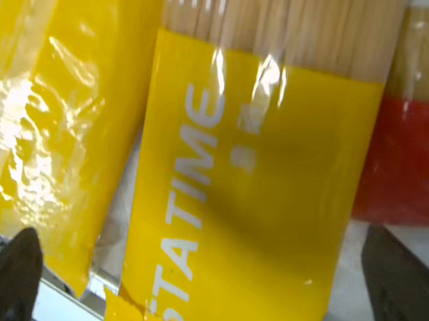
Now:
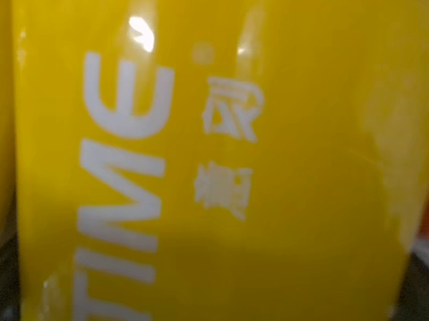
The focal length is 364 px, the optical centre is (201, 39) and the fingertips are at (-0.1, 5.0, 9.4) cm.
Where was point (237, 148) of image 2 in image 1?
[251, 138]
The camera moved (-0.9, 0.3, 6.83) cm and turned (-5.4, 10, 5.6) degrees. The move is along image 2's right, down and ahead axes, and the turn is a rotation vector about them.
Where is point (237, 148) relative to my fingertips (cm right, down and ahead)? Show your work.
Match in image 1: (251, 138)
Lens distortion: small, but non-square pixels can throw off triangulation
Depth ≈ 5.8 cm
Right of the camera = (x - centre x) * depth / focal length = (237 - 201) * 5.8 / 364 = 0.6 cm
Down from the camera = (y - centre y) * depth / focal length = (148 - 39) * 5.8 / 364 = 1.7 cm
From the fingertips = (right, down, depth) - fingertips = (0.6, 1.7, 5.8) - (-0.1, 5.0, 9.4) = (0.7, -3.3, -3.6) cm
Between the fingers? no
